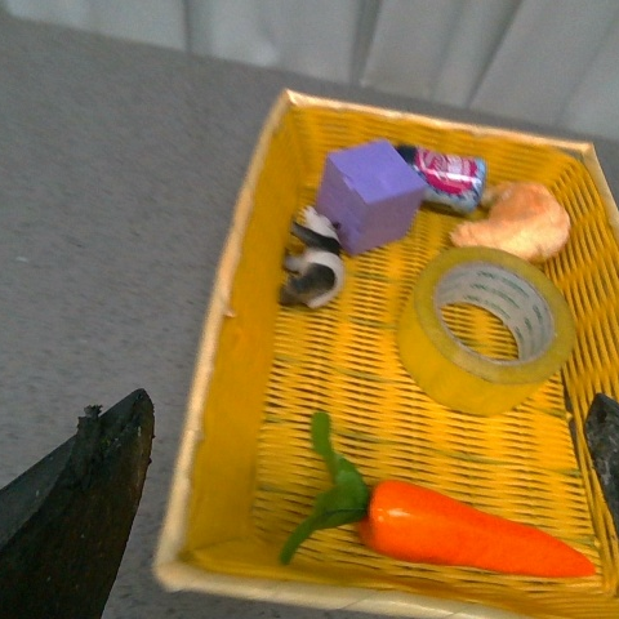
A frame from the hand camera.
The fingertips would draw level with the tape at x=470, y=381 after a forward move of 17.5 cm.
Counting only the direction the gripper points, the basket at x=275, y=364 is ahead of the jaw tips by 20.9 cm.
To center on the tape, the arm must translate right.
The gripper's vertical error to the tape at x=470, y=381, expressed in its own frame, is 12.5 cm down.
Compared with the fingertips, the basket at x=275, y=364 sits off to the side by 3.8 cm left.
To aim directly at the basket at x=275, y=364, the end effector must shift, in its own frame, down.
